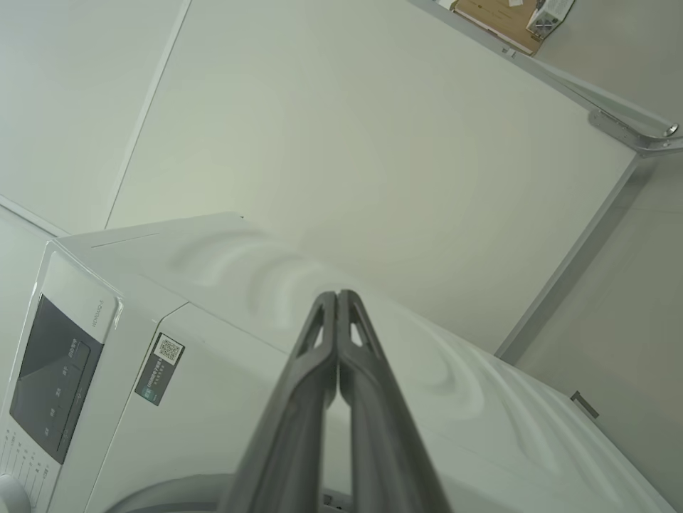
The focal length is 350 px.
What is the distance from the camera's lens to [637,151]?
0.812 meters

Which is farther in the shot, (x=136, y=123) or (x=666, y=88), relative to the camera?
(x=666, y=88)

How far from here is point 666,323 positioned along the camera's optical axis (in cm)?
62.6

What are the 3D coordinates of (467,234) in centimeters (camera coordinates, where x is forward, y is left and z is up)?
(85.9, -30.3, 5.3)

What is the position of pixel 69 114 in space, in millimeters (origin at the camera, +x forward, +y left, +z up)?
(770, 611, 319)

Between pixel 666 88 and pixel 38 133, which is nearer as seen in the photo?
pixel 38 133

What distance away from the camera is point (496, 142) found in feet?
2.702

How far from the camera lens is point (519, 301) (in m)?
0.884

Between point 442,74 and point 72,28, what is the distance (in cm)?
82.1

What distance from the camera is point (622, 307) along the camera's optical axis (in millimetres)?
737

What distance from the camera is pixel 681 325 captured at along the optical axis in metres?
0.600

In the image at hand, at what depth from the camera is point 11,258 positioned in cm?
81.8

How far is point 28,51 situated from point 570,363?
1.399 meters

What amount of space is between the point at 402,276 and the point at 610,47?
136.3 centimetres

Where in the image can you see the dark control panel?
(53, 377)

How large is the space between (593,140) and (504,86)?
24.8cm

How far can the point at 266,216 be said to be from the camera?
0.858m
